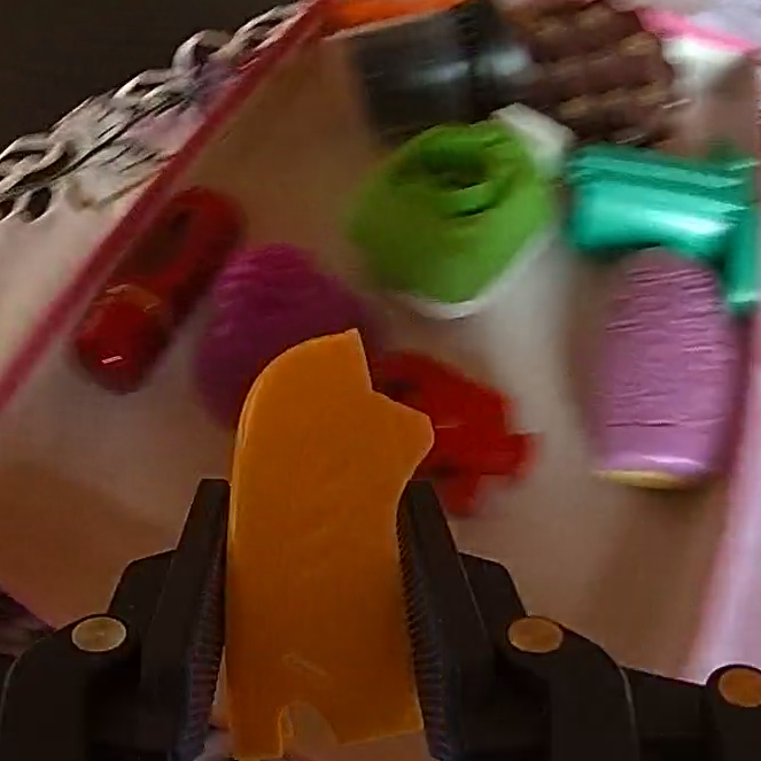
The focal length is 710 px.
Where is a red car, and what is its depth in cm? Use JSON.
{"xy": [158, 293], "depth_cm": 20.1}
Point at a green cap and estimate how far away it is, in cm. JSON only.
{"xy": [457, 212], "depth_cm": 19.0}
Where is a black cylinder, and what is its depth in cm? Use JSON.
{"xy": [434, 69], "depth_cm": 22.5}
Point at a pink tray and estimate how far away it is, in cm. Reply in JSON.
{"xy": [124, 247], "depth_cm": 21.2}
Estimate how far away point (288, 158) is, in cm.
26.0
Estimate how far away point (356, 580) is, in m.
0.096
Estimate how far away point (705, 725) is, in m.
0.061
